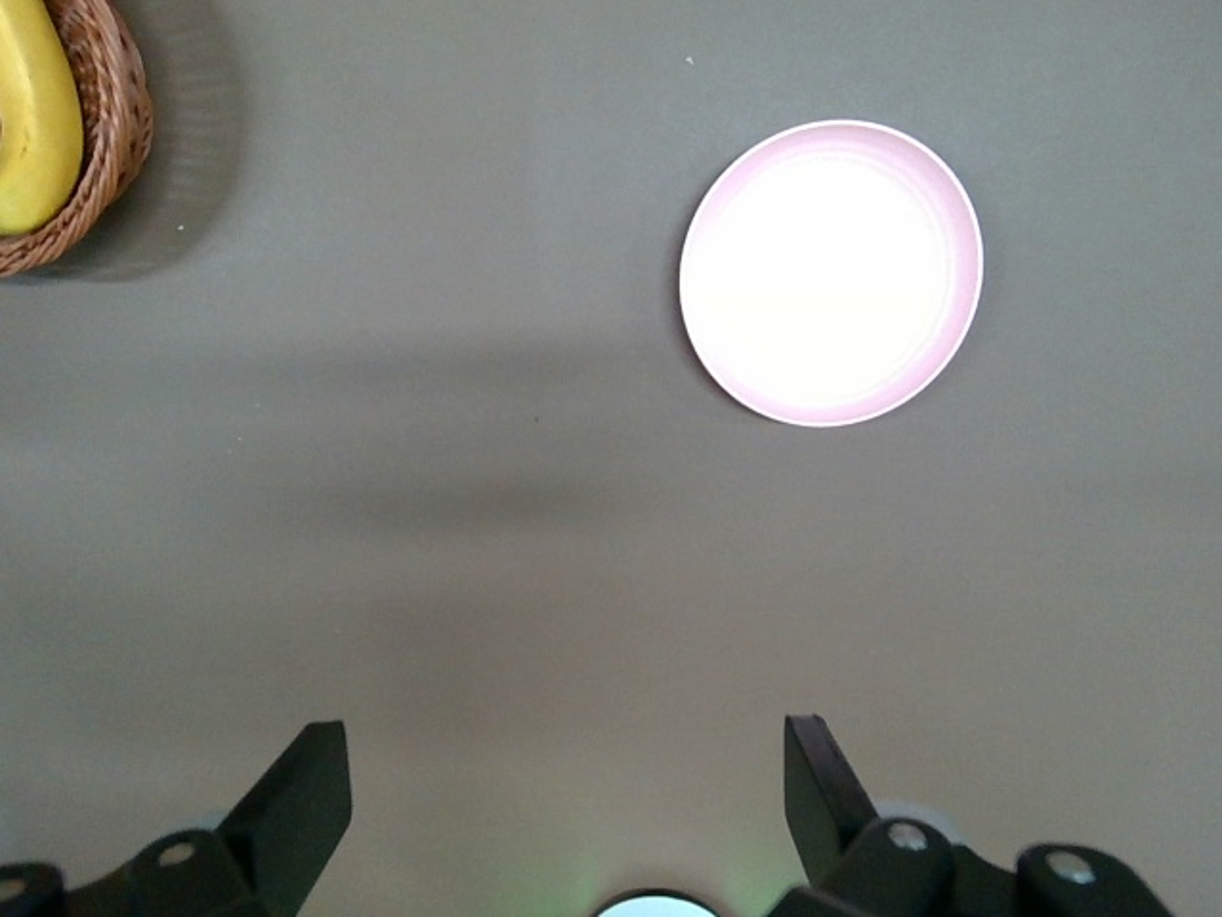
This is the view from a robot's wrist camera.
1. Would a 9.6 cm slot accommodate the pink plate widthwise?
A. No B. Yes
A
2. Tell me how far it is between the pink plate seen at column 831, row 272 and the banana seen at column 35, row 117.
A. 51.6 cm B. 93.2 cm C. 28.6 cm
A
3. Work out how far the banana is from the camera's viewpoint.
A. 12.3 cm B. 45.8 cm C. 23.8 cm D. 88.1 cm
B
